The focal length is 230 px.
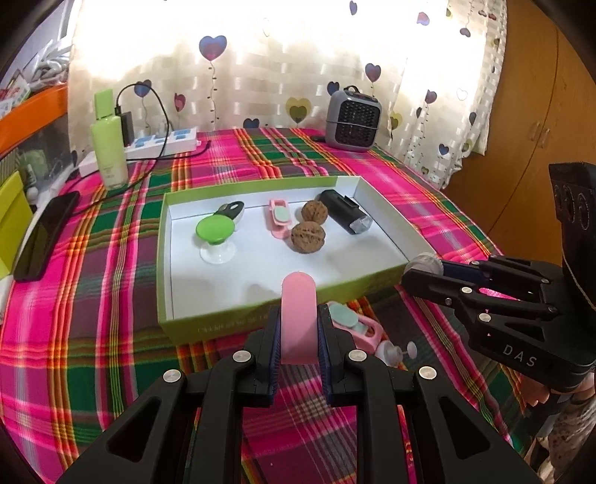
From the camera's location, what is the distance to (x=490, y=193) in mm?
726

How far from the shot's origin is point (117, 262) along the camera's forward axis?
0.570 feet

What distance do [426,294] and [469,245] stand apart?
0.24 metres

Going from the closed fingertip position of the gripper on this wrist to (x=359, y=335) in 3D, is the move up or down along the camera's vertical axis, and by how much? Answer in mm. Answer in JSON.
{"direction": "down", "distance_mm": 21}

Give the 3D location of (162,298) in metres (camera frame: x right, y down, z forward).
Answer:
(-0.089, 0.030, 0.131)

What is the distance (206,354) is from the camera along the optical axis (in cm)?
13.8

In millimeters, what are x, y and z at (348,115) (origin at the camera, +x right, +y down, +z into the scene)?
(100, -276, 392)

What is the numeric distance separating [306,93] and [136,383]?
0.65m

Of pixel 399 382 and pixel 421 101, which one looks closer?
pixel 399 382

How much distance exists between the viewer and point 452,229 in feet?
0.99

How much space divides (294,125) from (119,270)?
551mm

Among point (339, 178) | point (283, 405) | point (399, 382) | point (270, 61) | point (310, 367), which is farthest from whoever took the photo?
point (270, 61)

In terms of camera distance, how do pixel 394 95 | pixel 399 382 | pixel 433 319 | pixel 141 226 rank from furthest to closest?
1. pixel 394 95
2. pixel 141 226
3. pixel 433 319
4. pixel 399 382

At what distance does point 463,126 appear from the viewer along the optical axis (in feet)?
2.06

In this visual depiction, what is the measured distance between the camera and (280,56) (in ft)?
1.31

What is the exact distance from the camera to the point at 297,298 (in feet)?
0.37

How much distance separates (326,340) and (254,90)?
22.11 inches

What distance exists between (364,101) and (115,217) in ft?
1.54

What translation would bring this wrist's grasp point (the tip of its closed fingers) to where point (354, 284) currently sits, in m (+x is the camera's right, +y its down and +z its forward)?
(0.041, -0.012, 0.033)

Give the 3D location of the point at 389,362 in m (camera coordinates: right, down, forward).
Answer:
(0.063, 0.075, 0.137)

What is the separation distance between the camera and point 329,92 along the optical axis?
49.4 centimetres

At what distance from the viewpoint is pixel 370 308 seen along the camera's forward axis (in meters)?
0.18

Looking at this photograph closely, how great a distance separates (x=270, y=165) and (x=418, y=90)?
618 millimetres

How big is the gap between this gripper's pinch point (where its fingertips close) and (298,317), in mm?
23

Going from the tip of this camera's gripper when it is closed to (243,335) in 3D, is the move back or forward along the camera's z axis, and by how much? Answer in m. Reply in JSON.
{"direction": "forward", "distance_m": 0.023}

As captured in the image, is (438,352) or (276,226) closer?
(438,352)

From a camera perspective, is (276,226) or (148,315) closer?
(148,315)
